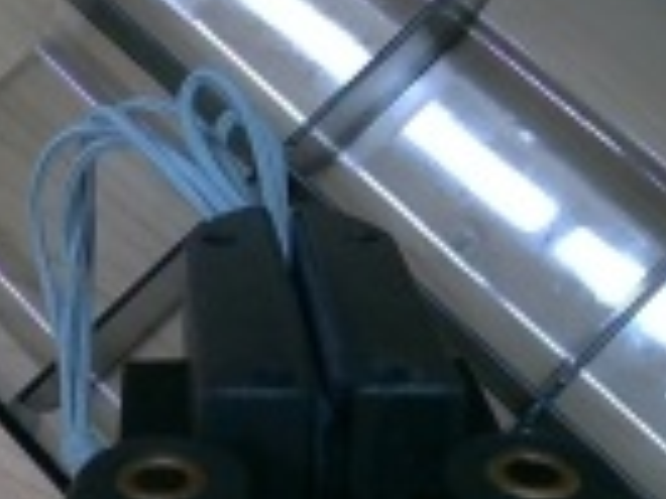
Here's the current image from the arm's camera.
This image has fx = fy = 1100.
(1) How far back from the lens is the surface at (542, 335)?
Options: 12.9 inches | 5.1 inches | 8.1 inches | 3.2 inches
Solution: 8.1 inches
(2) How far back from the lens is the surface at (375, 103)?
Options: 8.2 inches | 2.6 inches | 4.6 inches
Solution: 8.2 inches
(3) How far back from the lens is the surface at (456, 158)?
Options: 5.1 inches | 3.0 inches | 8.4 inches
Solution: 8.4 inches
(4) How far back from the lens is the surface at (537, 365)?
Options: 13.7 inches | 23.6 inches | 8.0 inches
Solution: 8.0 inches
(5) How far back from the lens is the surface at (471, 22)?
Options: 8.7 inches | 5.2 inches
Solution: 8.7 inches
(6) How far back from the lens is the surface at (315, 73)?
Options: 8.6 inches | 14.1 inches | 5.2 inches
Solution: 8.6 inches
